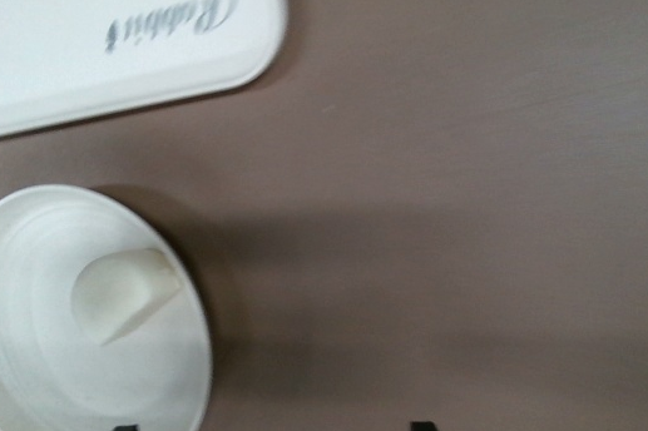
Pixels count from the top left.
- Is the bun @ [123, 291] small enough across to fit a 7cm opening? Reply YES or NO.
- YES.
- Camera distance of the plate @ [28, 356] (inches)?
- That's 13.2in.
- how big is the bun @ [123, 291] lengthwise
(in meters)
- Best guess, 0.067m.
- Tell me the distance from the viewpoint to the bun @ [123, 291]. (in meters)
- Estimated at 0.301m.
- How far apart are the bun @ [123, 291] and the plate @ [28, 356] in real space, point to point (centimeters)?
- That's roughly 10.0cm.
